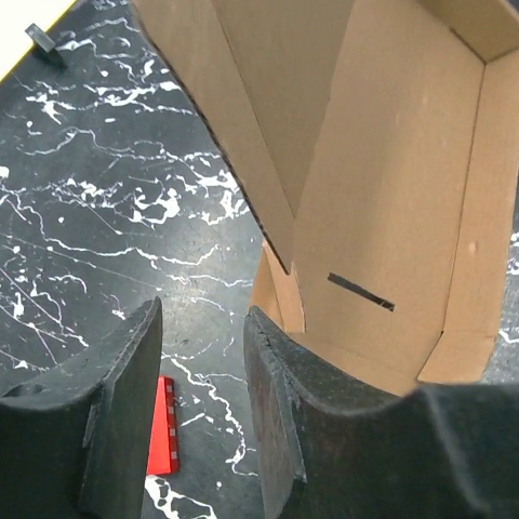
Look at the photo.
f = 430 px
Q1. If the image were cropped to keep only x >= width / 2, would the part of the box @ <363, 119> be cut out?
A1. No

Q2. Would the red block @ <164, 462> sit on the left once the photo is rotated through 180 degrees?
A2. No

